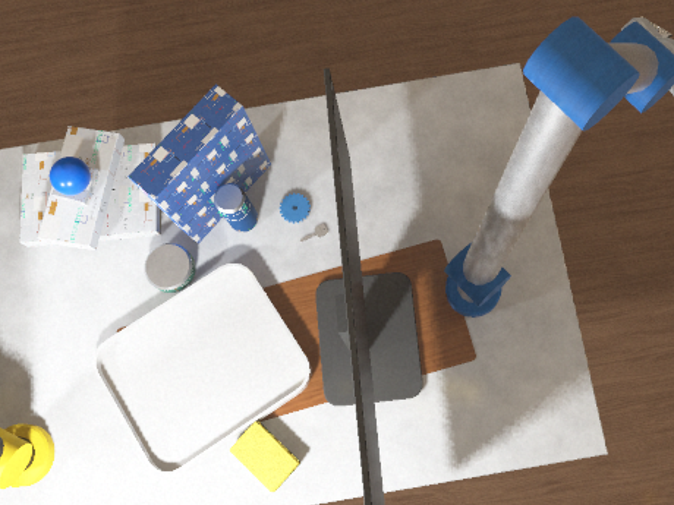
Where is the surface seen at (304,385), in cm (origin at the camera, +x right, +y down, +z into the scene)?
(-5.5, 22.4, 155.0)

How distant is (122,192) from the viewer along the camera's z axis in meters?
1.653

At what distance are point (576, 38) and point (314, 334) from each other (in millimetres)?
895

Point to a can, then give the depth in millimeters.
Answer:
(170,268), 1611 millimeters

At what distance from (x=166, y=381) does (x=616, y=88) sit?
103.8 cm

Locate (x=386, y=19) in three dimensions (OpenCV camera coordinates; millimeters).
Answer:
(145, -690, 2654)

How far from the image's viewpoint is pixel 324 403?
1566 millimetres

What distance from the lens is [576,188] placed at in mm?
2483

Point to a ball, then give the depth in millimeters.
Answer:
(69,176), 1541 millimeters

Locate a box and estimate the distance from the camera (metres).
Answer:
[202,163], 1.432 metres

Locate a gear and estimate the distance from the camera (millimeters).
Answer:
(295, 202), 1647 millimeters

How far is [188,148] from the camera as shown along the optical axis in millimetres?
1394

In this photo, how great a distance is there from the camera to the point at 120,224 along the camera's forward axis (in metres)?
1.639

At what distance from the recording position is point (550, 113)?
873 mm

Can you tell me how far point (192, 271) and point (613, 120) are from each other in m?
1.431

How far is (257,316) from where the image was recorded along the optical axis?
5.278 feet

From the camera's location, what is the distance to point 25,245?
1668mm

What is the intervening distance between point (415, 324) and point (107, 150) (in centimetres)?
62.8

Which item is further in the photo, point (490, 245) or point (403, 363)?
point (403, 363)
